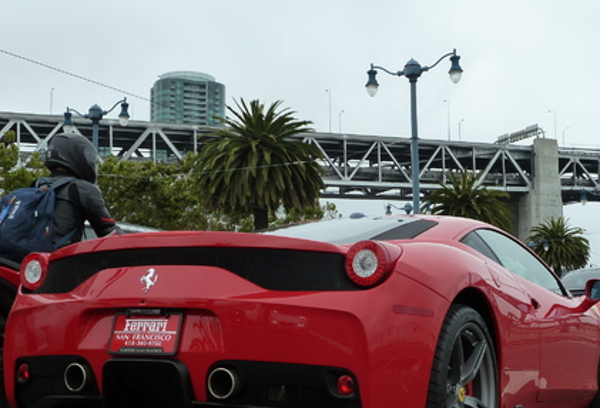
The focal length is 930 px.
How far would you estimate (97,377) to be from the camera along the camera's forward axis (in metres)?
3.82

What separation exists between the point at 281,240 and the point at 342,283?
0.32 m

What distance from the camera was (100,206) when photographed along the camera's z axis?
18.3 feet

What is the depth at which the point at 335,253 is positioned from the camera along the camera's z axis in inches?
143

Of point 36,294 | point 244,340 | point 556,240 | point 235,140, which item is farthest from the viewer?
point 556,240

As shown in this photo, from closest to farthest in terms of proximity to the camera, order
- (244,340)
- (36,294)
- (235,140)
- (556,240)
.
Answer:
(244,340) → (36,294) → (235,140) → (556,240)

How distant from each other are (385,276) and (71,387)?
140 centimetres

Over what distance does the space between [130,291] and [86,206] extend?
1.83 m

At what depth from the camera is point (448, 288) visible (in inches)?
151

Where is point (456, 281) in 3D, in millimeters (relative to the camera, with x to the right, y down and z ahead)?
(669, 332, 3916)

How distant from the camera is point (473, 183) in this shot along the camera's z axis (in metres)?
44.9

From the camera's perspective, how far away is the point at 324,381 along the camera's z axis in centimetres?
346

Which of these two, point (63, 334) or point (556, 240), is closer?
point (63, 334)

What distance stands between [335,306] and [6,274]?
8.48ft

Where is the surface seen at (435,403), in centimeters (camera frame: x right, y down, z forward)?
(54, 79, 363)

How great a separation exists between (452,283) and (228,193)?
1278 inches

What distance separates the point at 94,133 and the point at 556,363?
24350 mm

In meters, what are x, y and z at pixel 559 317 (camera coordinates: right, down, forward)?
(1.48, 0.65, 5.21)

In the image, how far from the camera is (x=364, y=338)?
345 centimetres

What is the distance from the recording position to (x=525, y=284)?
16.2 ft

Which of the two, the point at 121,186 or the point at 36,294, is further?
the point at 121,186

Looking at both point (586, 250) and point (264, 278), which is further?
point (586, 250)

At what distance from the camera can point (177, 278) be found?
3.76 m
